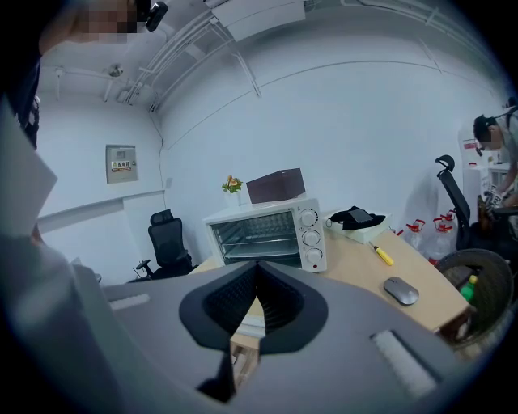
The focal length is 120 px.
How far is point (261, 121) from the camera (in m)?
1.072
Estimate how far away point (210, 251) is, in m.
1.666
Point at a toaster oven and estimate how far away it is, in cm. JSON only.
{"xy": [281, 232], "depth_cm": 58.9}
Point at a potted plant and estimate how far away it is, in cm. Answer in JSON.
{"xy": [232, 186], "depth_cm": 56.6}
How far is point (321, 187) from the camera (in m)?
1.011
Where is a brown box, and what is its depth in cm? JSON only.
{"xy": [285, 184], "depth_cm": 38.4}
